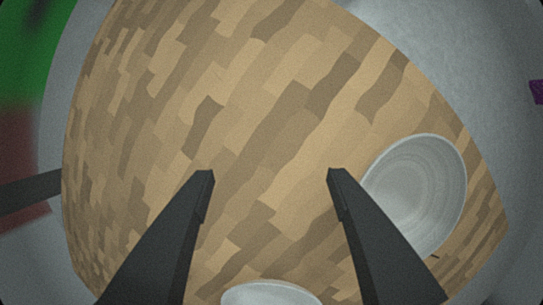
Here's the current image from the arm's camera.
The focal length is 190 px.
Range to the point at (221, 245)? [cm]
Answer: 27.3 centimeters
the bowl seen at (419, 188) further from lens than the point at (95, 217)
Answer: nope
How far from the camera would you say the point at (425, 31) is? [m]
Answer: 0.884 meters
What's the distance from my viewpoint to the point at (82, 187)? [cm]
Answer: 32.7 centimeters
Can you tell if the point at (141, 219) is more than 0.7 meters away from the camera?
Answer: nope
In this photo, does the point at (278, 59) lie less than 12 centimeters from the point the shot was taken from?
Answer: nope
